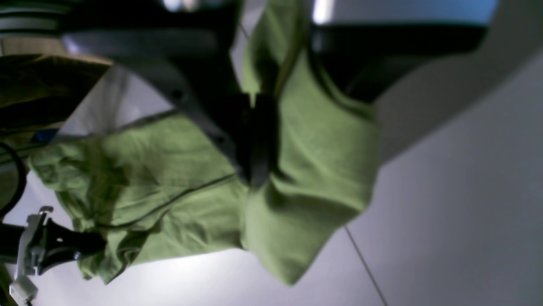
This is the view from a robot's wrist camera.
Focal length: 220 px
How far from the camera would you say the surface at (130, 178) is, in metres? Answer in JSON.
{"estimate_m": 0.33}
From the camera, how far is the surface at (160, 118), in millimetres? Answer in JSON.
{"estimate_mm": 285}
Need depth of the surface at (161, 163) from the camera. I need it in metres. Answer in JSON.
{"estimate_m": 0.29}
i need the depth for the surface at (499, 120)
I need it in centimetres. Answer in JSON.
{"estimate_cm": 15}
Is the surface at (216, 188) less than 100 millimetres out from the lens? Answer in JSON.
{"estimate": false}
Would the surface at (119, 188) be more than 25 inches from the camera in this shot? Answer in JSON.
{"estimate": false}
